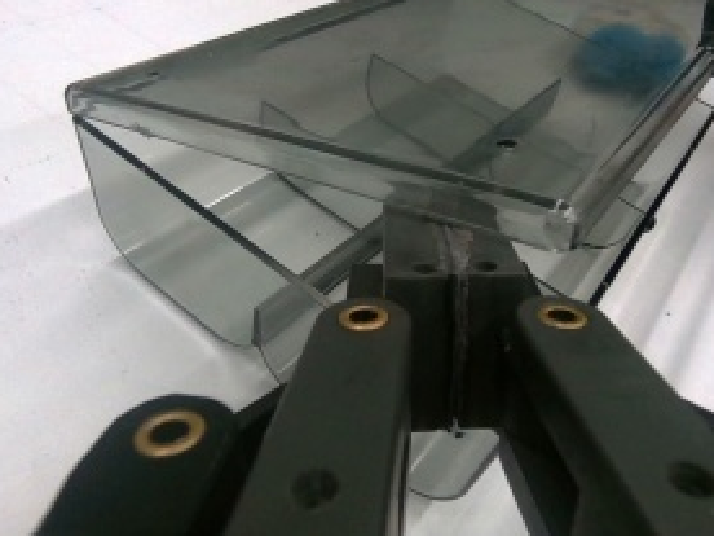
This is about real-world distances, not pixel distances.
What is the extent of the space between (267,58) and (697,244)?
0.181 meters

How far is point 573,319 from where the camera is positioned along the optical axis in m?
0.077

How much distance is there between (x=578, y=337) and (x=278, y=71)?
0.106 metres

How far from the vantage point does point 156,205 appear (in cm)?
13.2

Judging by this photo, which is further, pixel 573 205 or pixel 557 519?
pixel 573 205

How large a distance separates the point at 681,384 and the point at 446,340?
0.124 meters

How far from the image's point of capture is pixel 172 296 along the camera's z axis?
0.519ft

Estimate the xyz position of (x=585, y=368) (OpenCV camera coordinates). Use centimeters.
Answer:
(2.7, 1.2, 6.5)

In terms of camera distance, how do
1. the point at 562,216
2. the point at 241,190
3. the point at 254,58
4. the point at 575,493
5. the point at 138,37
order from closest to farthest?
1. the point at 575,493
2. the point at 562,216
3. the point at 254,58
4. the point at 241,190
5. the point at 138,37

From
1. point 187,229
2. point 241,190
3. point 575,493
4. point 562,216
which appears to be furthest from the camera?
point 241,190

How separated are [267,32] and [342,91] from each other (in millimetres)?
56

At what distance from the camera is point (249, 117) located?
125 millimetres

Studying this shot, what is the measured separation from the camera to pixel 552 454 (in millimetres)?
69

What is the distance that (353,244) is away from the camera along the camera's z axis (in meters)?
0.183

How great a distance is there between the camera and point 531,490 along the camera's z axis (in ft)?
0.243

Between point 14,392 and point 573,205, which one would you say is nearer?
point 573,205

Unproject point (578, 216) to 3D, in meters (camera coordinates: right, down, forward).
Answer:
(0.036, -0.008, 0.089)

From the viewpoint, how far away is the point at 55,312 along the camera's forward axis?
15.1cm

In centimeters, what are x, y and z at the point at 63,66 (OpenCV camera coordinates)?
(-11.3, -7.9, 22.5)

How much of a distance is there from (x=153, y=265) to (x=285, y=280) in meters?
0.059

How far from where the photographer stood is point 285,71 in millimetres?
144

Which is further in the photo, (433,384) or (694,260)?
(694,260)

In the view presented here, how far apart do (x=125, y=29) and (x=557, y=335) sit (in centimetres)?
24.7
